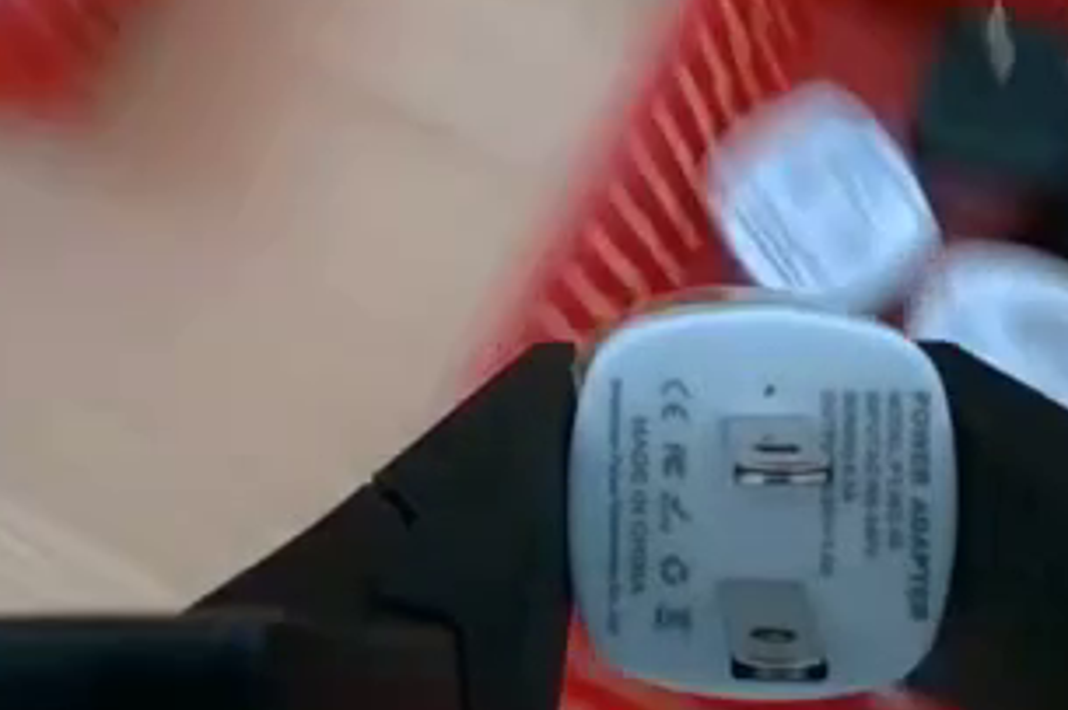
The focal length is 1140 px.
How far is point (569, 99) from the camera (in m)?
0.218
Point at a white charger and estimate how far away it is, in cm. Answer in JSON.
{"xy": [758, 449], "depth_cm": 8.3}
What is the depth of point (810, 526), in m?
0.082
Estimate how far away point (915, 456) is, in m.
0.083
